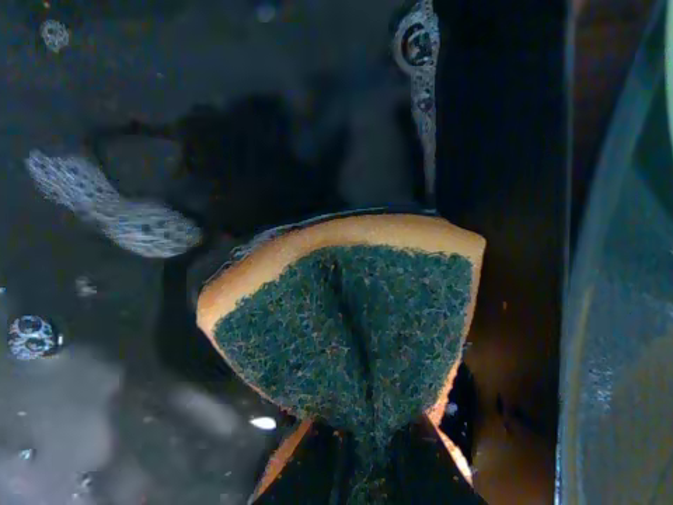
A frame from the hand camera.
- How distant is the sponge at [344, 330] from the spot at [248, 321]? Use meters. Roughly is fine.
- Around 0.02 metres.
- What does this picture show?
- A sponge with a dark green scouring side is being pinched by a gripper over a dark, wet surface with patches of foam.
- So how far away from us is the sponge at [344, 330] in this picture? Use meters. Roughly is fine.
- Around 0.08 metres.
- What's the range from the camera to the spot at [174, 39]? Use meters. Roughly is fine.
- Around 0.09 metres.
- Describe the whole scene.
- A gripper at the bottom of the view squeezes an orange and dark green sponge so that it fans out. Beneath it is a dark, shiny, wet surface with bubbles and streaks of foam. Along the right side there is a dark strip and part of a greenish, curved object.
- Find the depth of the spot at [248, 321]. Use meters. Roughly is fine.
- Around 0.09 metres.
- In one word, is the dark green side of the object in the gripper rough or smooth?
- Rough
